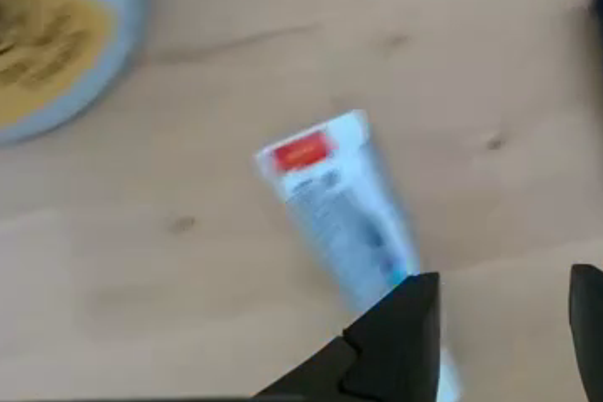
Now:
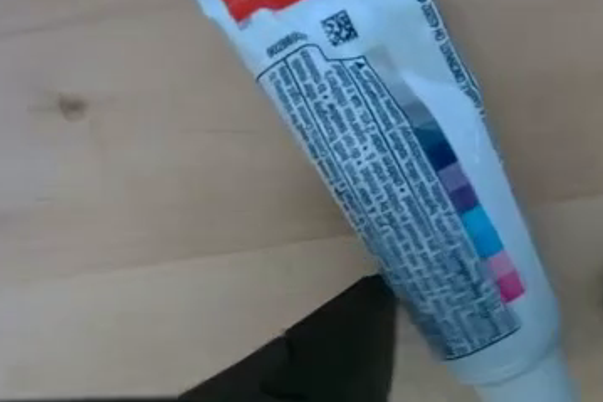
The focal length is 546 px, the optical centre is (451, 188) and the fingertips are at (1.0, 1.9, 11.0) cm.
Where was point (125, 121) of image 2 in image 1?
[211, 231]
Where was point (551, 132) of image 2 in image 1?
[437, 231]
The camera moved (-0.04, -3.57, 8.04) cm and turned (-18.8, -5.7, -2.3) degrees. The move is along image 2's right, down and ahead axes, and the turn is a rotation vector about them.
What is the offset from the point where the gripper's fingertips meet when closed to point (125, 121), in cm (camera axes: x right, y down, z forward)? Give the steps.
In image 1: (211, 231)
Lens distortion: small
Without the rotation = (211, 231) rotated by (18.8, 5.7, 2.3) degrees = (269, 42)
Shift in x = 269 − 125 = 144 px
Pixels from centre = 269 − 451 = -182 px
Depth = (focal length × move right − pixels from centre × move ahead) ÷ shift = (546 × (-0.04) − (-182) × 8.04) ÷ 144 = (-21.84 − (-1463.28)) ÷ 144 = 1441.44 ÷ 144 = 10.0 cm
Right of the camera = (x − centre x) × depth ÷ focal length = (125 − 451) × 10.0 ÷ 546 = -6.0 cm
Down from the camera = (y − centre y) × depth ÷ focal length = (121 − 188) × 10.0 ÷ 546 = -1.2 cm
From the fingertips = (right, down, depth) − fingertips = (-6.0, -1.2, 10.0) − (1.0, 1.9, 11.0) = (-7.0, -3.1, -1.0) cm
Between the fingers? no
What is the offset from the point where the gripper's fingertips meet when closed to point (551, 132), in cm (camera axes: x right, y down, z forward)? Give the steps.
In image 1: (437, 231)
Lens distortion: small
Without the rotation = (437, 231) rotated by (18.8, 5.7, 2.3) degrees = (494, 49)
Shift in y = 49 − 132 = -83 px
Pixels from centre = 49 − 188 = -139 px
Depth = (focal length × move down − pixels from centre × move ahead) ÷ shift = (546 × (-3.57) − (-139) × 8.04) ÷ (-83) = (-1949.22 − (-1117.56)) ÷ (-83) = -831.66 ÷ (-83) = 10.0 cm
Right of the camera = (x − centre x) × depth ÷ focal length = (551 − 451) × 10.0 ÷ 546 = 1.8 cm
Down from the camera = (y − centre y) × depth ÷ focal length = (132 − 188) × 10.0 ÷ 546 = -1.0 cm
From the fingertips = (right, down, depth) − fingertips = (1.8, -1.0, 10.0) − (1.0, 1.9, 11.0) = (0.8, -2.9, -1.0) cm
Between the fingers? no
